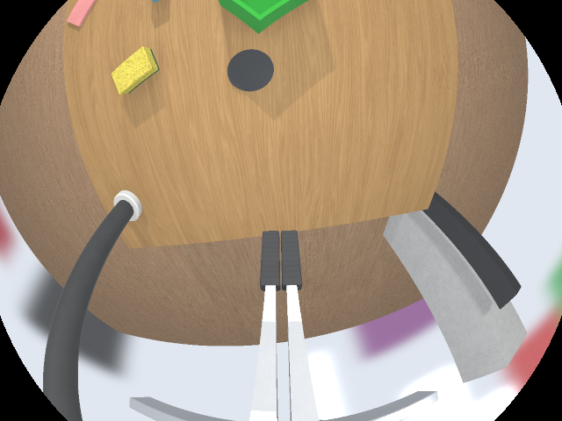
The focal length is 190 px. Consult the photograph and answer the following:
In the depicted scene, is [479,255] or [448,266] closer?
[479,255]

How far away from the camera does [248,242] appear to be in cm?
138.2

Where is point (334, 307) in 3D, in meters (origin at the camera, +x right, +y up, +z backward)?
(0.769, -1.404, -2.378)

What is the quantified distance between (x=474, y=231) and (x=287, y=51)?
1095 mm

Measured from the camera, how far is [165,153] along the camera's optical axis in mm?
341

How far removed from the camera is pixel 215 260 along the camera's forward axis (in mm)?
1458

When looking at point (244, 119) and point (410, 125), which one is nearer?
point (244, 119)

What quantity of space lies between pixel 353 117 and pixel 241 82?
24.3 cm

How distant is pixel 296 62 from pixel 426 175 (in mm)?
507

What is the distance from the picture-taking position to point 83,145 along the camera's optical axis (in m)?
0.267

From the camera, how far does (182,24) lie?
0.618ft

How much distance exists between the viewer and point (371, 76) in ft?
0.972

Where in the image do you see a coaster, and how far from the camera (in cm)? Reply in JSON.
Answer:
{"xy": [250, 70], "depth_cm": 27.3}

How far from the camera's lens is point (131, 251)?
4.253 ft

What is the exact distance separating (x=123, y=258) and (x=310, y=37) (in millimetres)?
2105

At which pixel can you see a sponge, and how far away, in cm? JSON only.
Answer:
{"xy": [134, 70], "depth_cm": 19.8}

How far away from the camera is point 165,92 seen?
0.878ft

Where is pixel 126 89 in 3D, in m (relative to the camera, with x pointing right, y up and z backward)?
(-0.296, 0.234, -0.216)
